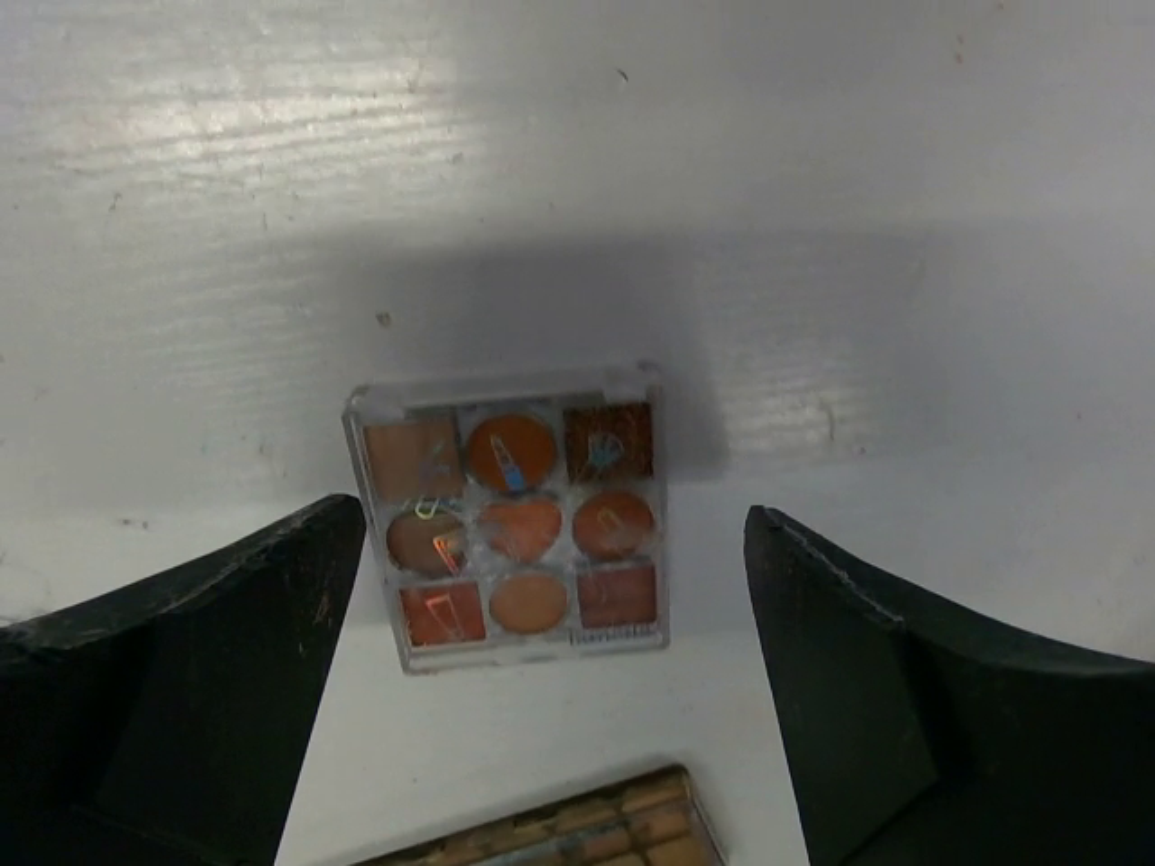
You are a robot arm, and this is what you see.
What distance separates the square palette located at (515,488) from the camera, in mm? The square palette located at (515,488) sits about 156mm away.
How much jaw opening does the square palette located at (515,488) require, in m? The square palette located at (515,488): about 0.066m.
